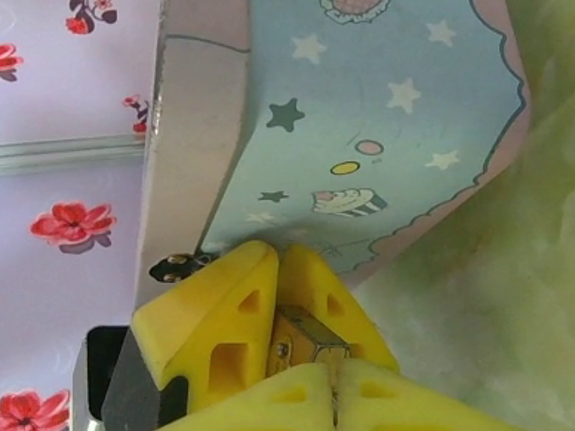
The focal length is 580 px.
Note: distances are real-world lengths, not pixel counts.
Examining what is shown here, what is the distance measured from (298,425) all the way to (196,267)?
0.299 feet

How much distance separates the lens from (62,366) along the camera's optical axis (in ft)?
2.647

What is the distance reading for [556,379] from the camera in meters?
0.152

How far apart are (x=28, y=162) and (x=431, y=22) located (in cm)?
90.1

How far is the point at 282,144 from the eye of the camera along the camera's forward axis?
0.106 m

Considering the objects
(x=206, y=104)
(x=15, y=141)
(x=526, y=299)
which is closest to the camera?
(x=206, y=104)

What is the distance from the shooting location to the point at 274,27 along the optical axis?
0.104 meters

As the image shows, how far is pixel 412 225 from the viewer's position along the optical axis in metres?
0.143

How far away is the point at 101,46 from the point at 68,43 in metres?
0.039

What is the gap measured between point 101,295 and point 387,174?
0.804 metres

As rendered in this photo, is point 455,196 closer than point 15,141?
Yes

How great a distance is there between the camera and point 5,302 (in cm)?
82.6

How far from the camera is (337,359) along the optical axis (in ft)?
0.384

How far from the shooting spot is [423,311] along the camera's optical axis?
213 mm

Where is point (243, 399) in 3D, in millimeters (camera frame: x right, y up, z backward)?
(-6, -25, -81)

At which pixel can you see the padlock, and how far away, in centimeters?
(300,338), 12.3 centimeters

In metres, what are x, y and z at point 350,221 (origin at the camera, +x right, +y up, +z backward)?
(0.015, -0.001, -0.139)

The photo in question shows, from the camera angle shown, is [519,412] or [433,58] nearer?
[433,58]
